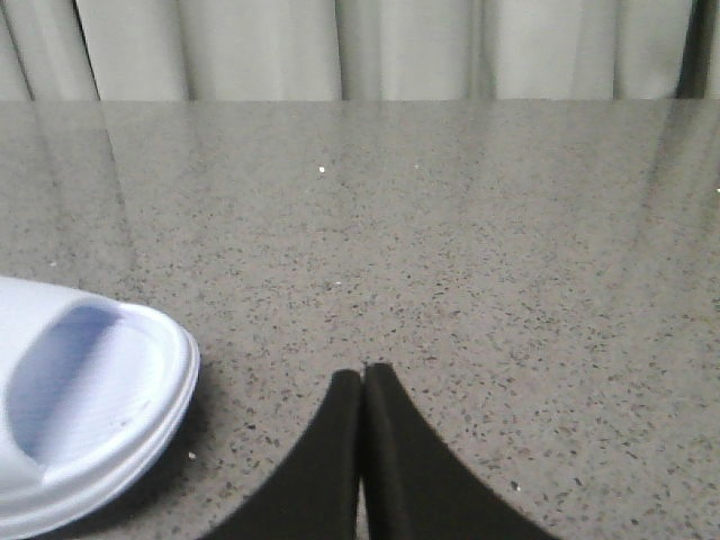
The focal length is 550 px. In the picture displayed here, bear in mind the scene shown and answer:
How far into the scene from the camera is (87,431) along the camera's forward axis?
0.583ft

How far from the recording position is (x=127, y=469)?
164 mm

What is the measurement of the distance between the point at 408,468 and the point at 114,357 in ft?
0.550

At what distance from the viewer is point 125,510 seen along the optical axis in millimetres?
173

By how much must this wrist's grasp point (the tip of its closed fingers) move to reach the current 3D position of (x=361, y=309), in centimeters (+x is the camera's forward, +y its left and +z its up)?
(14.5, 0.2, 0.7)

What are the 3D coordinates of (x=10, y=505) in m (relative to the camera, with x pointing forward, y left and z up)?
(0.153, 0.098, -0.068)

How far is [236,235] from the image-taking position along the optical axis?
330mm

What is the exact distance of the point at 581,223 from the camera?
1.106ft

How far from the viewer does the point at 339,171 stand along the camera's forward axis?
0.419 m

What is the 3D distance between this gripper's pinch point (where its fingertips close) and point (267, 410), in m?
0.101

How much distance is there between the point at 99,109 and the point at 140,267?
353 millimetres

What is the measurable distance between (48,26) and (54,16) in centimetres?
1.3

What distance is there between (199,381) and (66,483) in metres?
0.069

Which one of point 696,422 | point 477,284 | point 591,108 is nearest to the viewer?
point 696,422

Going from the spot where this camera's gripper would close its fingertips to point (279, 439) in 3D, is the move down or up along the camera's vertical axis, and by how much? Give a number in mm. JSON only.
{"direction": "down", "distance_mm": 32}

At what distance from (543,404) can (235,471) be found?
0.113 m

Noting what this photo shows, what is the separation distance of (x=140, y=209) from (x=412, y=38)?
341 millimetres

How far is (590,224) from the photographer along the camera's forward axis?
13.21 inches

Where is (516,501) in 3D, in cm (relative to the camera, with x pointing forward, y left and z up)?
(17.2, -4.7, -7.5)

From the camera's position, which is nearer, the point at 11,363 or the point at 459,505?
the point at 459,505

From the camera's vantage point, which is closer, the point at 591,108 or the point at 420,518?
the point at 420,518

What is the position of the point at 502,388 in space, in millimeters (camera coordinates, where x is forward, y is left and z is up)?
(214, -54, -51)

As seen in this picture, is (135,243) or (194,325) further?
(135,243)

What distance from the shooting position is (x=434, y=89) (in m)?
0.593

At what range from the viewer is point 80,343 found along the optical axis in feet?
0.688

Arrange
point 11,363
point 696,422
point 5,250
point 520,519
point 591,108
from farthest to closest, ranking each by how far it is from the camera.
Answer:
point 591,108
point 5,250
point 696,422
point 11,363
point 520,519

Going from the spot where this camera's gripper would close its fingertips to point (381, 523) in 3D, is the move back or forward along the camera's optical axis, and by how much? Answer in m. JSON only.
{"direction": "back", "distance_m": 0.046}
